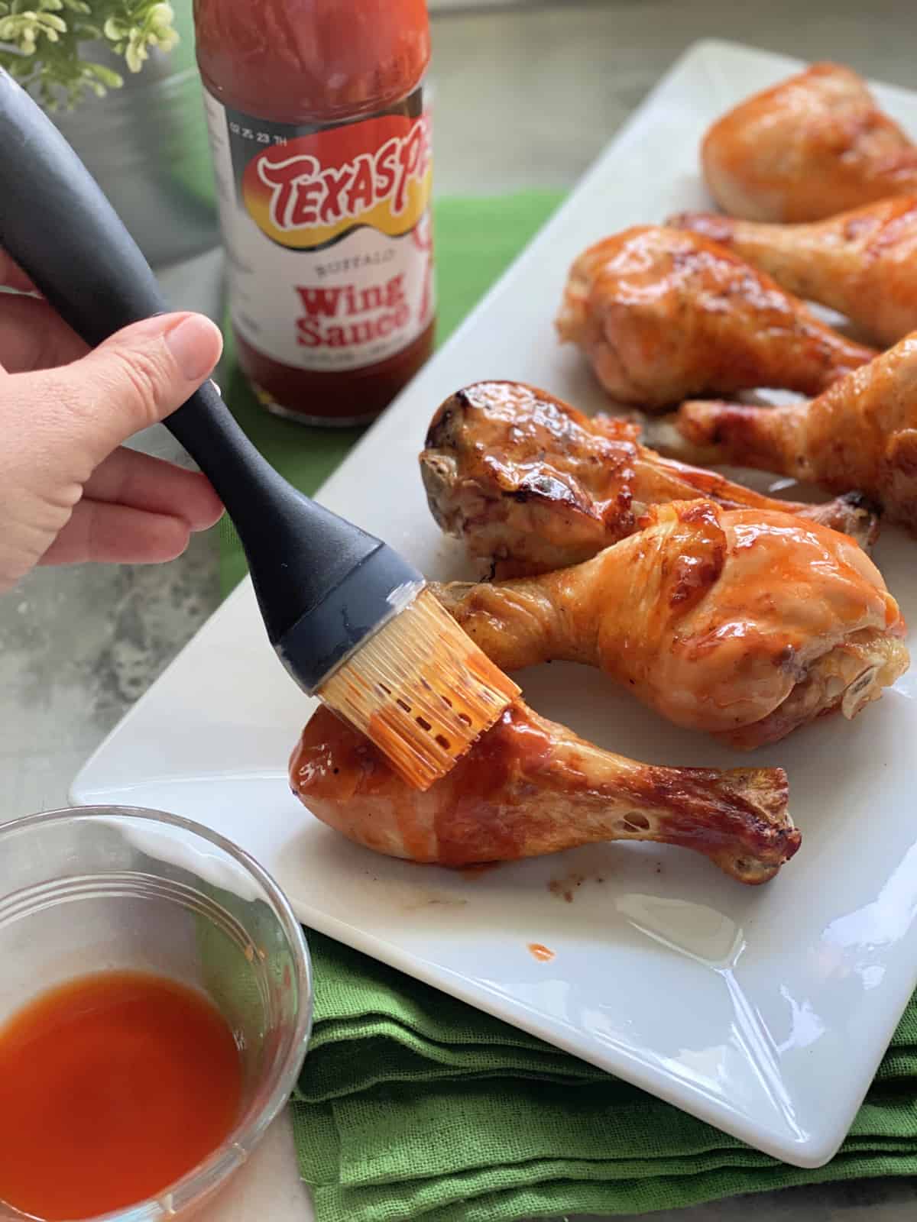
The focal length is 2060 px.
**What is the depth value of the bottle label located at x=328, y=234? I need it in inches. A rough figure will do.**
25

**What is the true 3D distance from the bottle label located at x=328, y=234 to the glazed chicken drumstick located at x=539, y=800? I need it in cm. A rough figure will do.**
20

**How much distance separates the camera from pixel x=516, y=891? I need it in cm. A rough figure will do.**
54

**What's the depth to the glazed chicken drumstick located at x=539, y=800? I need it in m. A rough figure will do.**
0.53

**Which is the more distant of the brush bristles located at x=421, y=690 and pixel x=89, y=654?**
pixel x=89, y=654

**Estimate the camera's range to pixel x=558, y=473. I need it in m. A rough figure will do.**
0.58

